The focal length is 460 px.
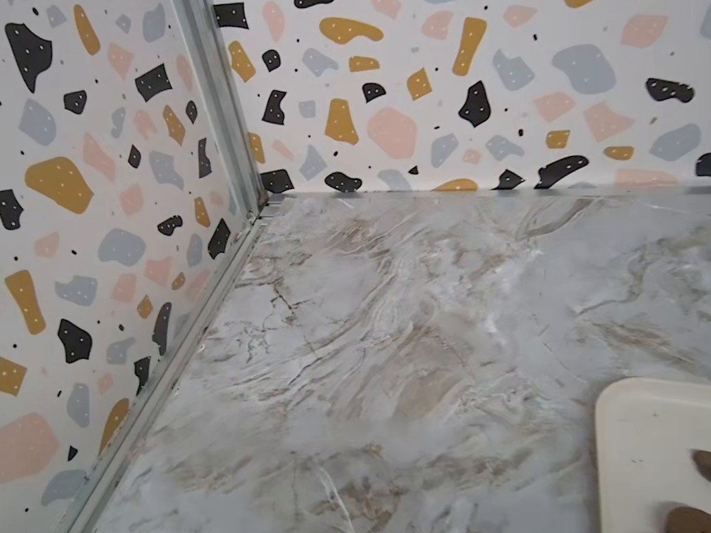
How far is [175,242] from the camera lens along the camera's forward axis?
1.713 ft

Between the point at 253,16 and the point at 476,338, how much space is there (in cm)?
38.8

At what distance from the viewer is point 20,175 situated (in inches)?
13.27

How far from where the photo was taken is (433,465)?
0.311 m

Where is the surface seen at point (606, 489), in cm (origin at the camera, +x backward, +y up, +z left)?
(-28.8, -12.7, -14.8)

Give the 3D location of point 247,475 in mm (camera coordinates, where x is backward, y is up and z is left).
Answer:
(-316, -144, 80)

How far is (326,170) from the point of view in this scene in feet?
1.987

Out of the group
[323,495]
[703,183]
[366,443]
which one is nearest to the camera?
[323,495]

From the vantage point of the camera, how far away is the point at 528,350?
14.73 inches

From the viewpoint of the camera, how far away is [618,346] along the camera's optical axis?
0.370 m

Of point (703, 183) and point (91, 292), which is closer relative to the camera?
point (91, 292)

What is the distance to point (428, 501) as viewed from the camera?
0.292m

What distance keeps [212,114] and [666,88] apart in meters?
0.469

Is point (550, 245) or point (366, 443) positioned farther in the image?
point (550, 245)

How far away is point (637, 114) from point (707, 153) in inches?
3.11

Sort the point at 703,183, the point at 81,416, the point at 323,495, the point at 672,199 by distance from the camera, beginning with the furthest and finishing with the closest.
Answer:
the point at 703,183 → the point at 672,199 → the point at 81,416 → the point at 323,495

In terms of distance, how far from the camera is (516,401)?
0.342 metres

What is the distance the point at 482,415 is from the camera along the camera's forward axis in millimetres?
335

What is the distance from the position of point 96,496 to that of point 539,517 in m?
0.314

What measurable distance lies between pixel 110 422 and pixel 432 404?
30.8 centimetres

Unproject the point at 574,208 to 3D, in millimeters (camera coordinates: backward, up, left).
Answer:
(-500, 50, -212)

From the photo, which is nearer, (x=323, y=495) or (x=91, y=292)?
(x=323, y=495)

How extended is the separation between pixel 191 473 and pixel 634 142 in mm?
517
